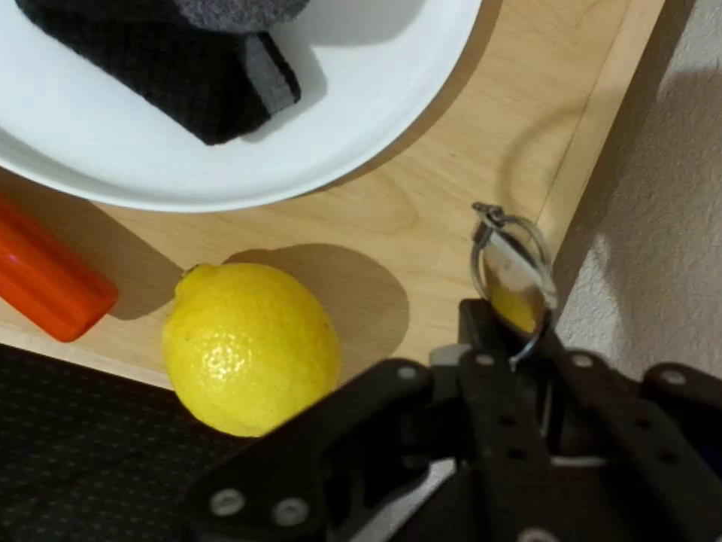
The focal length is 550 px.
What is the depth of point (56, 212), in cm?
22.5
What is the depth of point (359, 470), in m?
0.10
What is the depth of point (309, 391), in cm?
21.1
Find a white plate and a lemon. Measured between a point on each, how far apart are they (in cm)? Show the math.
White plate: at (24, 102), depth ≈ 21.0 cm
Lemon: at (251, 343), depth ≈ 20.1 cm
Offset across the image ≈ 12.7 cm
Depth offset = 21.0 − 20.1 = 0.9 cm
Total distance = √(offset across the image² + depth offset²) = √(12.7² + 0.9²) = 12.7 cm
